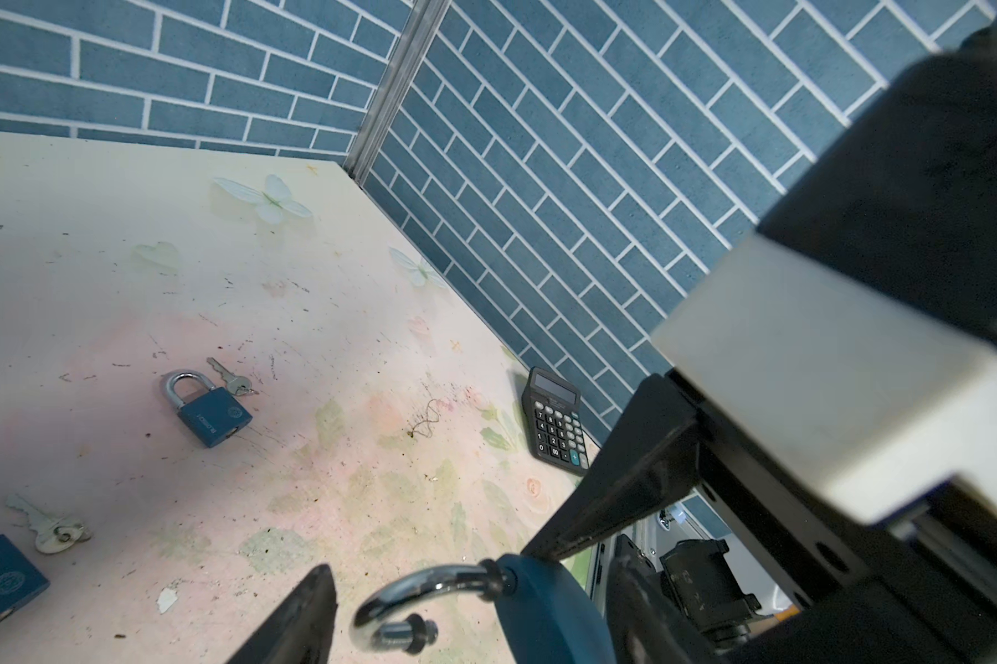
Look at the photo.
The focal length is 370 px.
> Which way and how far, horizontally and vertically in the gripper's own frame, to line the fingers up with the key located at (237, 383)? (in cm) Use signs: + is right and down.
[-20.1, 7.5]
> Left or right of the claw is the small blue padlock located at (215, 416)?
left
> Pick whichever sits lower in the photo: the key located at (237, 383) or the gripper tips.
the gripper tips
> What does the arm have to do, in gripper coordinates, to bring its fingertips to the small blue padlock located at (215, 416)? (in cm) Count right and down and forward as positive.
[-19.6, 7.8, 18.5]
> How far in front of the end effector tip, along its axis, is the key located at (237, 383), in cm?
22.9
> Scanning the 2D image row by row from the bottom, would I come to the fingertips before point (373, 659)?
no
